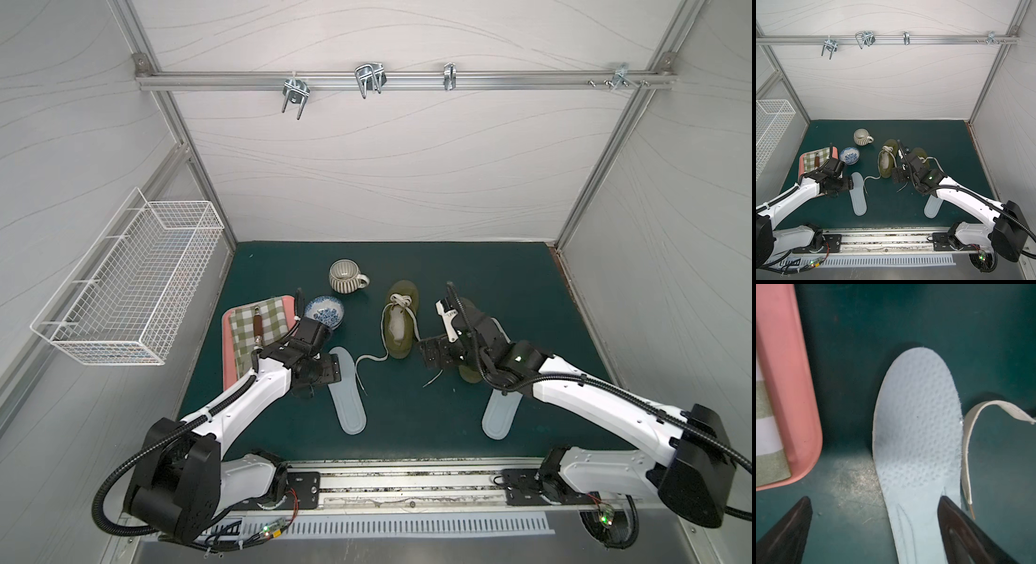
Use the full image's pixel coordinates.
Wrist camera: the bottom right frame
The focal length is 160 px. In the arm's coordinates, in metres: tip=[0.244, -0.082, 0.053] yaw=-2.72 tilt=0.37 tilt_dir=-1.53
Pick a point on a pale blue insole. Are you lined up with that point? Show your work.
Pale blue insole: pixel (915, 429)
Spot straight below the gripper: (866, 473)
Error right in the picture ≈ 0.042 m
Error up in the picture ≈ 0.038 m
Picture right, in the arm's axes = (cos(yaw), sin(yaw)) = (cos(-2.72), sin(-2.72)) = (-0.912, -0.409)
Picture up, in the arm's axes = (-sin(yaw), cos(yaw)) = (0.409, -0.912)
Move = error right * picture right + error up * picture up = 0.042 * (-0.912, -0.409) + 0.038 * (0.409, -0.912) = (-0.023, -0.052) m
New position = tip + move = (0.244, -0.082) + (-0.023, -0.052) = (0.221, -0.134) m
Length of the move = sqrt((-0.023)^2 + (-0.052)^2) = 0.057 m
Lined up (within 0.02 m)? 0.057 >= 0.02, so no
